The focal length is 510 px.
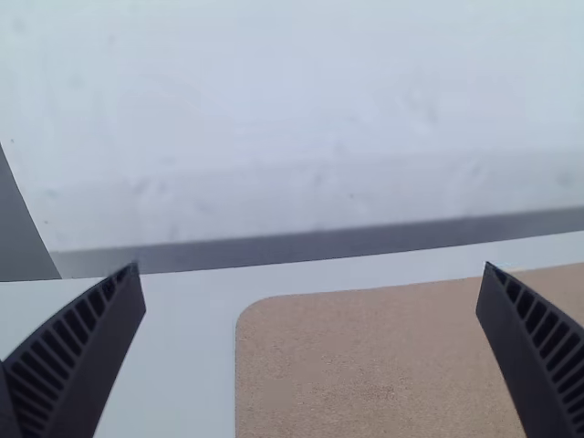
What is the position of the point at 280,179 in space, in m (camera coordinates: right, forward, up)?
(-0.052, 0.773, 0.075)

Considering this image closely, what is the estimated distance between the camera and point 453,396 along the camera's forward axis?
0.40 m

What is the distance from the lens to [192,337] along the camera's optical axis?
1.497 ft

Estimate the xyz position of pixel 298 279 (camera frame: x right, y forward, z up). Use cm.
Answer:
(-1.6, 50.5, -5.2)

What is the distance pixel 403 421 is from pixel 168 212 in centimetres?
55.3

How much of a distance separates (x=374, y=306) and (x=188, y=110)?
0.39 m

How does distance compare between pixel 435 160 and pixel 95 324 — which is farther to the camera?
pixel 435 160

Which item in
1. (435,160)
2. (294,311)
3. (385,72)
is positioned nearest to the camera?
(294,311)

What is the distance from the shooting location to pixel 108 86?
63.0cm

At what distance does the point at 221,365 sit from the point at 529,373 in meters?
0.37

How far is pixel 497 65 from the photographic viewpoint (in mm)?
656

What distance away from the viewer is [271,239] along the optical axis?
85.9cm

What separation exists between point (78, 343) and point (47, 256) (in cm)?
88.4

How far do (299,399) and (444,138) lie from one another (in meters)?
0.49

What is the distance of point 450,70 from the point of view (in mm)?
661

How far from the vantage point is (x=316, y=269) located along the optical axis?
516 mm

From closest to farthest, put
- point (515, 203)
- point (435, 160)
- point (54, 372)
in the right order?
point (54, 372)
point (435, 160)
point (515, 203)

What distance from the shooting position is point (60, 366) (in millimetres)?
85

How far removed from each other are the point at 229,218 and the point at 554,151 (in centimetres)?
56.7

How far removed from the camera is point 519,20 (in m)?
0.60

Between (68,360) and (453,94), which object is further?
(453,94)

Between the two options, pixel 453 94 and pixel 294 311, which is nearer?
pixel 294 311

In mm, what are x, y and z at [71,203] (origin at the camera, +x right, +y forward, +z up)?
(-414, 767, 41)
